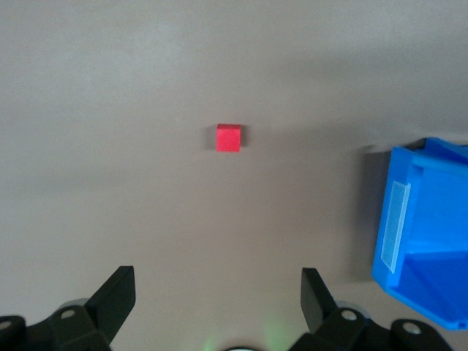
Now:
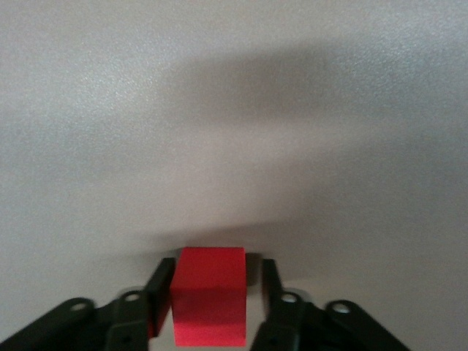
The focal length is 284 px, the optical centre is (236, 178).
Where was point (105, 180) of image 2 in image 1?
[200, 100]
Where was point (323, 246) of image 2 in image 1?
[275, 126]
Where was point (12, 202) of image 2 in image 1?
[166, 107]
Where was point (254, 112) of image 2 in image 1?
[252, 77]
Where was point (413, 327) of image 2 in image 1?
[309, 161]
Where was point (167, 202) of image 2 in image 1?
[221, 108]
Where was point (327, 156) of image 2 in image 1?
[276, 93]
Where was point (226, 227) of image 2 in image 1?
[241, 118]
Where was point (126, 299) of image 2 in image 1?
on the gripper
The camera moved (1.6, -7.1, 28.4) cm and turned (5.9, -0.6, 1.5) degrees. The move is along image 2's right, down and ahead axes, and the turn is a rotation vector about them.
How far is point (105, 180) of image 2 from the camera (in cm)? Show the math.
Same point in image 1: (200, 100)
Lens distortion: small
Without the rotation = (200, 100) rotated by (-5.9, 0.6, -1.5) degrees = (202, 132)
Shift in x = 202 − 105 = 97 px
Pixels from centre = 202 − 236 = -34 px
Depth = (focal length × move right − pixels from centre × move ahead) ÷ shift = (284 × 1.6 − (-34) × 28.4) ÷ 97 = (454.4 − (-965.6)) ÷ 97 = 1420 ÷ 97 = 14.6 cm
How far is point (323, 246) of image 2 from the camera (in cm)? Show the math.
Same point in image 1: (275, 126)
Lens distortion: small
Without the rotation = (275, 126) rotated by (-5.9, 0.6, -1.5) degrees = (277, 155)
Shift in y = 155 − 246 = -91 px
Pixels from centre = 155 − 178 = -23 px
Depth = (focal length × move down − pixels from centre × move ahead) ÷ shift = (284 × (-7.1) − (-23) × 28.4) ÷ (-91) = (-2016.4 − (-653.2)) ÷ (-91) = -1363.2 ÷ (-91) = 15.0 cm
